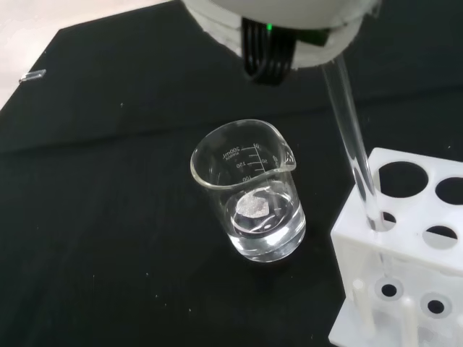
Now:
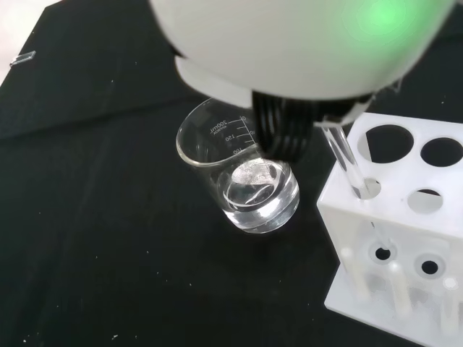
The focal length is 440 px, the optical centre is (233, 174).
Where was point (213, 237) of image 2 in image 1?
[216, 263]
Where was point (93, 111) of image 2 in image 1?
[101, 131]
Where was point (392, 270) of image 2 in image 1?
[406, 305]
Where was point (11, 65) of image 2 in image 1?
[21, 81]
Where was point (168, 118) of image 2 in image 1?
[176, 142]
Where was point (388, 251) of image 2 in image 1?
[394, 289]
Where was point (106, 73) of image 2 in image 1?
[116, 95]
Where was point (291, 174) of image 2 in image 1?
[300, 204]
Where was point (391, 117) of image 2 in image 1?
[405, 154]
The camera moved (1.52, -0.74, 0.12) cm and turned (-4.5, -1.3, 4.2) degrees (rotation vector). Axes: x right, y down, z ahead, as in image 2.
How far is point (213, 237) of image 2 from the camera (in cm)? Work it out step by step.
Match in image 1: (216, 263)
Lens distortion: small
Corrected for the turn = (216, 263) rotated by (4.5, 1.3, -4.2) degrees = (231, 228)
Disparity in x = 231 - 213 = 18 px
Pixels from centre = 231 - 233 = -2 px
Depth = (focal length * move right - pixels from centre * move ahead) / disparity = (440 * 1.52 - (-2) * 0.12) / 18 = (668.8 - (-0.24)) / 18 = 669.04 / 18 = 37.2 cm
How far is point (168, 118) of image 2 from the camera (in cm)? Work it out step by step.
Match in image 1: (176, 142)
Lens distortion: small
Corrected for the turn = (176, 142) rotated by (4.5, 1.3, -4.2) degrees = (182, 111)
Disparity in x = 182 - 168 = 14 px
Pixels from centre = 182 - 233 = -51 px
Depth = (focal length * move right - pixels from centre * move ahead) / disparity = (440 * 1.52 - (-51) * 0.12) / 14 = (668.8 - (-6.12)) / 14 = 674.92 / 14 = 48.2 cm
